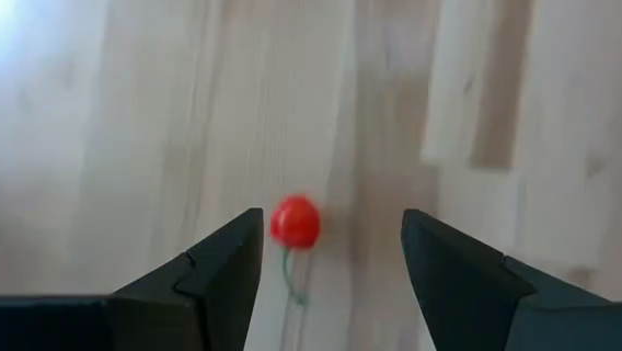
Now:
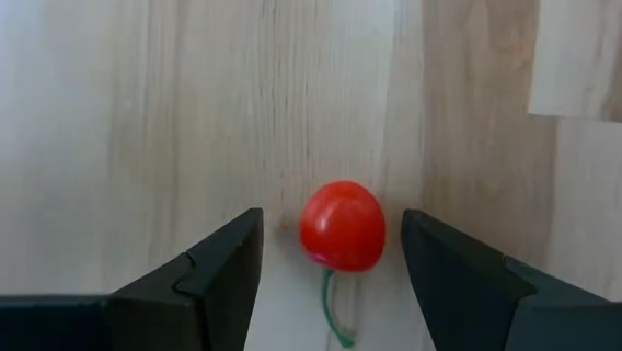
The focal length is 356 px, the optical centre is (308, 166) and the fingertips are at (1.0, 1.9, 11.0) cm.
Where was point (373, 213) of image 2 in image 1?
[315, 212]
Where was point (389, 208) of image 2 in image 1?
[330, 213]
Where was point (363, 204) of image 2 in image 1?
[309, 207]
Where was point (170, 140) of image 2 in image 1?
[200, 164]
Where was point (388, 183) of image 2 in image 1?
[330, 197]
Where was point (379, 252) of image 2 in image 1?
[318, 237]
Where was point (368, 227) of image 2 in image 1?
[311, 220]
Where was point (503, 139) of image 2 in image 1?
[405, 174]
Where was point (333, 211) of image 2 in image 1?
[289, 212]
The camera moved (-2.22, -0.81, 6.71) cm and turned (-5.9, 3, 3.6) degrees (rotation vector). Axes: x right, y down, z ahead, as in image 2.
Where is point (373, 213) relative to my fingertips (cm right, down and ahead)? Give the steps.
Same point in image 1: (315, 212)
Lens distortion: small
Corrected for the turn = (315, 212) rotated by (5.9, -3, -3.6) degrees = (298, 175)
Parallax in x = 298 - 373 = -75 px
Pixels from centre = 298 - 308 = -10 px
Depth = (focal length · move right - pixels from centre · move ahead) / parallax = (356 · (-2.22) - (-10) · 6.71) / (-75) = (-790.32 - (-67.1)) / (-75) = -723.22 / (-75) = 9.6 cm
Right of the camera = (x - centre x) · depth / focal length = (373 - 308) · 9.6 / 356 = 1.8 cm
Down from the camera = (y - centre y) · depth / focal length = (213 - 166) · 9.6 / 356 = 1.3 cm
From the fingertips = (right, down, depth) - fingertips = (1.8, 1.3, 9.6) - (1.0, 1.9, 11.0) = (0.8, -0.6, -1.4) cm
Between the fingers? maybe
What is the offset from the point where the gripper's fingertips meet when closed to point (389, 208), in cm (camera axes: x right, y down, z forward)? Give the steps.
Same point in image 1: (330, 213)
Lens distortion: small
Corrected for the turn = (330, 213) rotated by (5.9, -3, -3.6) degrees = (313, 175)
Parallax in x = 313 - 389 = -76 px
Pixels from centre = 313 - 308 = 5 px
Depth = (focal length · move right - pixels from centre · move ahead) / parallax = (356 · (-2.22) - 5 · 6.71) / (-76) = (-790.32 - 33.55) / (-76) = -823.87 / (-76) = 10.8 cm
Right of the camera = (x - centre x) · depth / focal length = (389 - 308) · 10.8 / 356 = 2.5 cm
Down from the camera = (y - centre y) · depth / focal length = (208 - 166) · 10.8 / 356 = 1.3 cm
From the fingertips = (right, down, depth) - fingertips = (2.5, 1.3, 10.8) - (1.0, 1.9, 11.0) = (1.5, -0.6, -0.2) cm
Between the fingers? yes
